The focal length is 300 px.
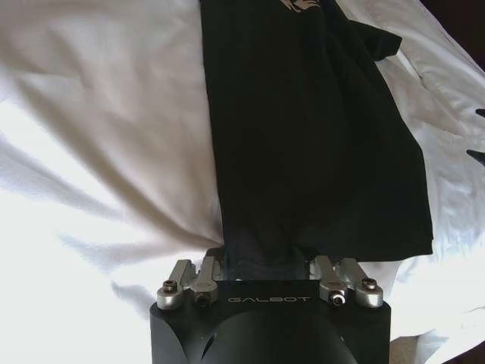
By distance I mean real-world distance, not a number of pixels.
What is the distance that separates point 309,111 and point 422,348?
2.618 feet

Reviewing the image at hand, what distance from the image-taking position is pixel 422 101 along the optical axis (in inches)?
24.21

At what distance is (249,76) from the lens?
0.882 feet

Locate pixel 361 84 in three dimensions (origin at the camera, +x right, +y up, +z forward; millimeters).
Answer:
(149, 130, 378)

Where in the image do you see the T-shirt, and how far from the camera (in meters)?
(304, 136), 0.274 meters

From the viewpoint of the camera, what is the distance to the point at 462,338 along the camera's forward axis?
0.747 meters

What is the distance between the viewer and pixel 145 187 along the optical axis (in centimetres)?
17.6

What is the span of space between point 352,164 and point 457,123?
550mm

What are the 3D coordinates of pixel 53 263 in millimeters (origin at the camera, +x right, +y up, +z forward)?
(-94, -38, 147)

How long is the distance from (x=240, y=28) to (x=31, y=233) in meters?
0.256

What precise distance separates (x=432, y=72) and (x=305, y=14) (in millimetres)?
509

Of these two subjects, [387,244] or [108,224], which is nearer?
[108,224]

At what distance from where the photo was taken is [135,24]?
205mm

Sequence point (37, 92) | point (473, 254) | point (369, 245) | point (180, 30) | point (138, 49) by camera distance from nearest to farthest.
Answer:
point (37, 92)
point (138, 49)
point (180, 30)
point (369, 245)
point (473, 254)

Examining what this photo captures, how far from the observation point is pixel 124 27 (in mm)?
198

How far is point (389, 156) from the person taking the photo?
0.321 m

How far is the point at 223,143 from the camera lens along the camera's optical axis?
0.225 metres

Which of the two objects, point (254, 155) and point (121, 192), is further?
point (254, 155)
